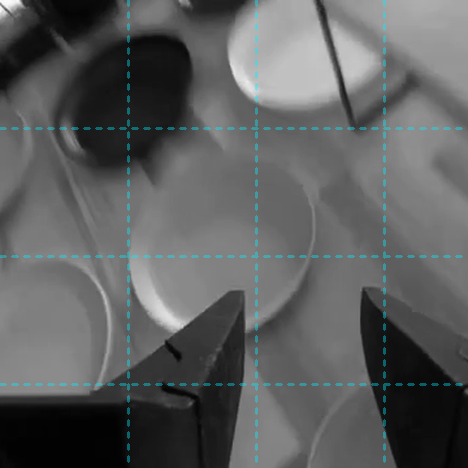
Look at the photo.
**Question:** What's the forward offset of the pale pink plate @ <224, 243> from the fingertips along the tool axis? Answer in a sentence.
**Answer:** Depth-wise, along the approach, the pale pink plate @ <224, 243> lies in front of the fingers by 28.6 centimetres.

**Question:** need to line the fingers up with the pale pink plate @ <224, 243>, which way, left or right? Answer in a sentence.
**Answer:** Measured against the claw, the pale pink plate @ <224, 243> lies left.

